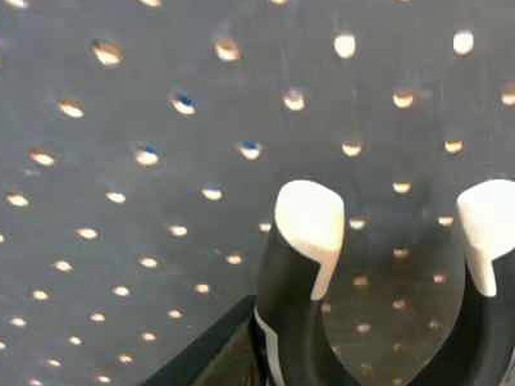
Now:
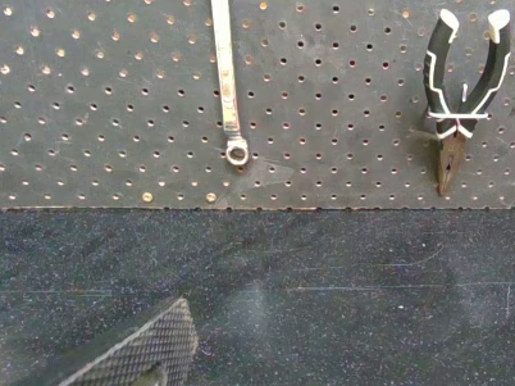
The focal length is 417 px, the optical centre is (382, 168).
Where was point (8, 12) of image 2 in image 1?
out of view
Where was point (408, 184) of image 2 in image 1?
out of view
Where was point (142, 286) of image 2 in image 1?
out of view
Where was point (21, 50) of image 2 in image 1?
out of view
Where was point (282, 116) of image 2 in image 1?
out of view
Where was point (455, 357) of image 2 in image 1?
out of view
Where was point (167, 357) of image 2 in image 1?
on the gripper
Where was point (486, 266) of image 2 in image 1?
out of view
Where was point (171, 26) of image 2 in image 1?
out of view
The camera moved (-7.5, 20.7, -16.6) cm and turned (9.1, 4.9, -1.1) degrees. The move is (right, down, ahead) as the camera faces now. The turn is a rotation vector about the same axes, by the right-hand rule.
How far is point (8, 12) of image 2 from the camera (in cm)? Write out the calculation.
Match in image 1: out of view, so can't triangulate
Depth by eye ≈ 28.2 cm
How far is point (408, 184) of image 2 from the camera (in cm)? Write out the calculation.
Match in image 1: out of view, so can't triangulate
Depth by eye ≈ 37.5 cm
